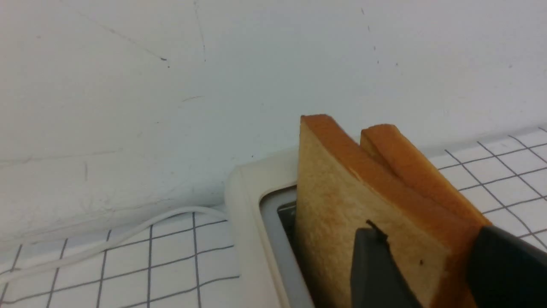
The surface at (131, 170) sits thirty-nine centimetres from the camera.
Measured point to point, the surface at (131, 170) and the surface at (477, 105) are thirty-nine centimetres apart.
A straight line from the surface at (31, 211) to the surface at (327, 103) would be thirty-two centimetres long.
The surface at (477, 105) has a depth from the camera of forty-five centimetres.
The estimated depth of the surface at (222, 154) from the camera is forty centimetres.
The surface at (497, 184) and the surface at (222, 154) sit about thirty-one centimetres from each other.
